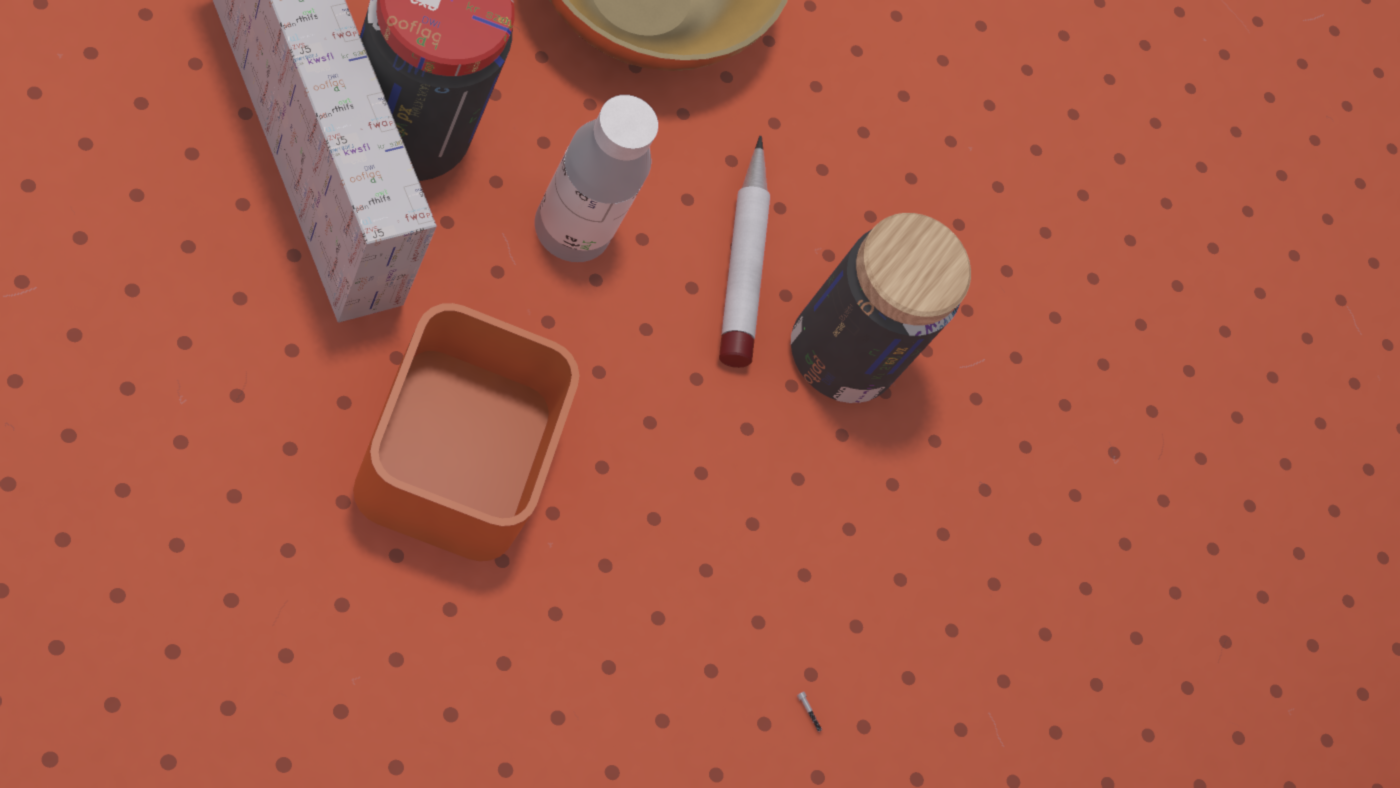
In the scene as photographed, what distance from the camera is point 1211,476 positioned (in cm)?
136.0

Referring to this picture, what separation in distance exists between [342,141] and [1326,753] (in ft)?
2.048

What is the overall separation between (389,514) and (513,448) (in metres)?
0.082

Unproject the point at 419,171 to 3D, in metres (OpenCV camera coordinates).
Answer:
(-0.149, -0.118, 1.271)

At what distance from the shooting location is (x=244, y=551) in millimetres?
1182

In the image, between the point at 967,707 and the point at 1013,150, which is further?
the point at 1013,150

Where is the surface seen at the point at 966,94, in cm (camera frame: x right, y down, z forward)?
(15.7, -17.6, 141.3)

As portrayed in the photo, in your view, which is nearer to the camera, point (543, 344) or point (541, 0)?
point (543, 344)

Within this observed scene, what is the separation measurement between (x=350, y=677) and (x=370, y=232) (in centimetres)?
21.7

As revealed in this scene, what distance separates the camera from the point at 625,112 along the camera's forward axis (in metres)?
1.201

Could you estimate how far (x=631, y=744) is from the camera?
1.201m

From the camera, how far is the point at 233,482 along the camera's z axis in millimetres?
1194

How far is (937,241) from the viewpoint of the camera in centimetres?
122.6

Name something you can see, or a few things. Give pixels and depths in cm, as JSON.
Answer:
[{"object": "bin", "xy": [466, 433], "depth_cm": 123.7}, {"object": "jar", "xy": [881, 307], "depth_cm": 121.3}]

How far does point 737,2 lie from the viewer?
53.96 inches

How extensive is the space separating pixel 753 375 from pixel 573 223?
0.131m

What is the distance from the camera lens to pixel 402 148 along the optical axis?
3.884 feet
